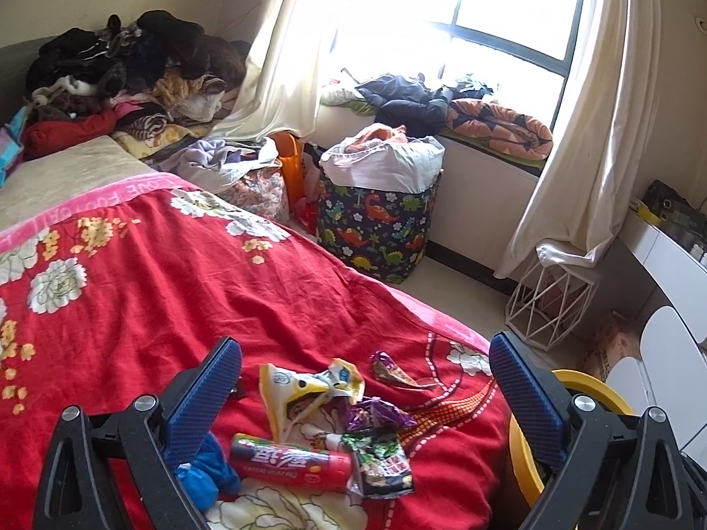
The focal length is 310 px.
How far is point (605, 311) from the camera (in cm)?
114.2
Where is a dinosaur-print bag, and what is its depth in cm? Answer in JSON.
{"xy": [376, 231], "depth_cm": 122.4}
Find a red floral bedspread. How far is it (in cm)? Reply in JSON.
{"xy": [120, 295], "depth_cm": 28.1}
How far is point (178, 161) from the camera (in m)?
1.182
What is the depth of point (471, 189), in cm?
140.4
